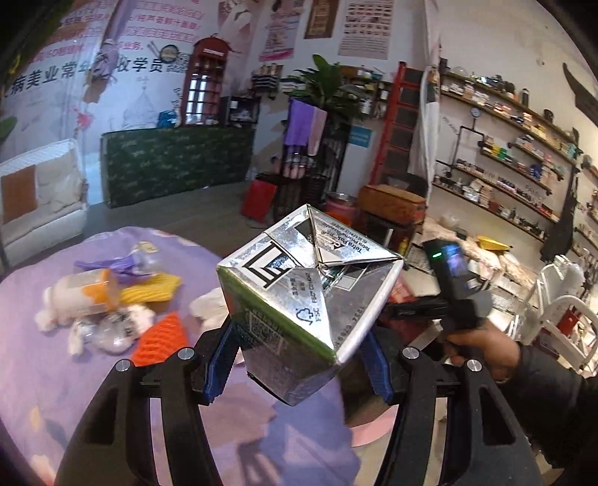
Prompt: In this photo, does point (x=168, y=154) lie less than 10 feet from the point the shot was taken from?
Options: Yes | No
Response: Yes

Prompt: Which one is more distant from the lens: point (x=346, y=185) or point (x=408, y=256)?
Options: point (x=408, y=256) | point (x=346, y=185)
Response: point (x=346, y=185)

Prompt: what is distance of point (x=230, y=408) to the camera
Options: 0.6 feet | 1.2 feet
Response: 0.6 feet

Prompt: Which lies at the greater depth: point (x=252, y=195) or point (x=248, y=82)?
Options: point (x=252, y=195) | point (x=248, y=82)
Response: point (x=248, y=82)

